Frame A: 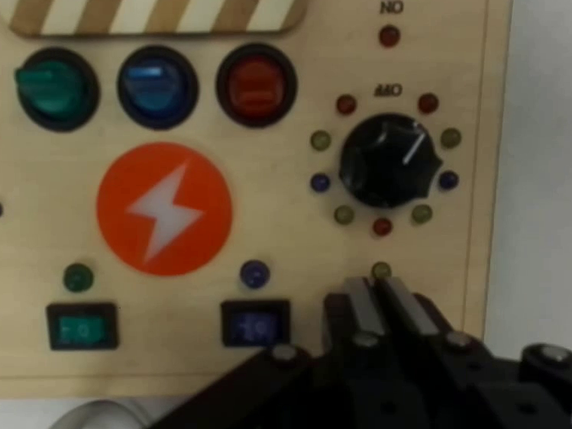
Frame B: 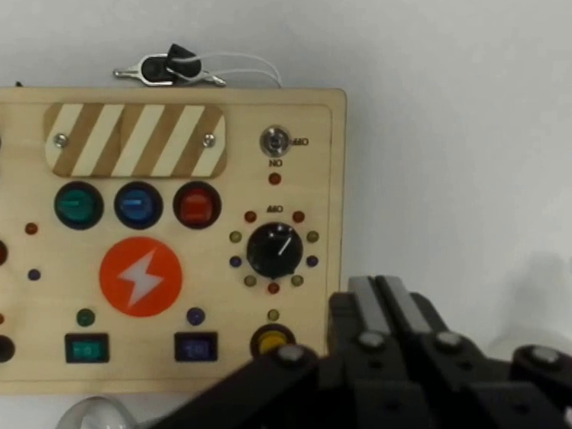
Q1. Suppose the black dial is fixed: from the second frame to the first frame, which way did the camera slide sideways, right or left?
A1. Left

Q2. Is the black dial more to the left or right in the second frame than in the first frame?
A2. Left

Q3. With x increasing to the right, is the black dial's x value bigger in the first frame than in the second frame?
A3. Yes

